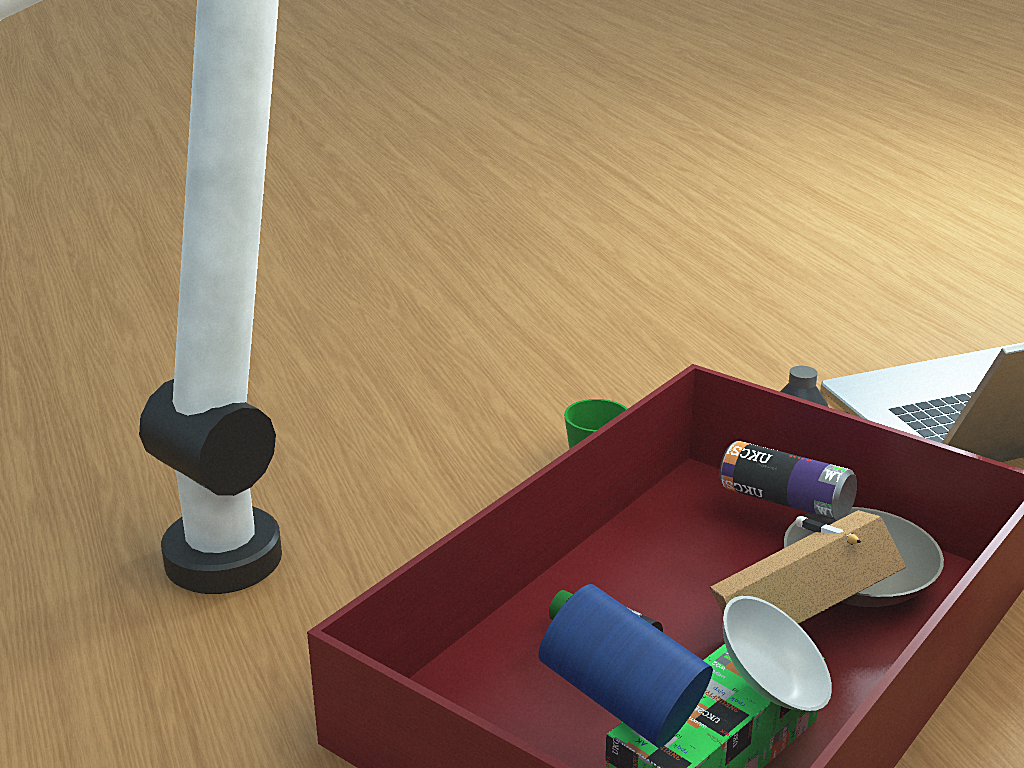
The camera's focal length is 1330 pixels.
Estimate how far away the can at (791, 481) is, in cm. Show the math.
True size ≈ 13.9 cm
Endpoints: (721, 463), (854, 497)
Size in pixels = √((854 − 721)² + (497 − 463)²) = 137 px
Distance = focal length × true size ÷ size in pixels = 1330 × 13.9 ÷ 137 = 134.9 cm
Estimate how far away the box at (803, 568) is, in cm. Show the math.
True size ≈ 6.8 cm
Endpoints: (791, 545), (825, 609)
Size in pixels = √((825 − 791)² + (609 − 545)²) = 72 px
Distance = focal length × true size ÷ size in pixels = 1330 × 6.8 ÷ 72 = 125.6 cm
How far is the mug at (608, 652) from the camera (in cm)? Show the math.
True size ≈ 12.5 cm
Endpoints: (556, 615), (692, 712)
Size in pixels = √((692 − 556)² + (712 − 615)²) = 167 px
Distance = focal length × true size ÷ size in pixels = 1330 × 12.5 ÷ 167 = 99.6 cm
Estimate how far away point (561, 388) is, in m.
1.70
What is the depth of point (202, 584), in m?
1.31
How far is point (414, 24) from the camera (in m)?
3.49
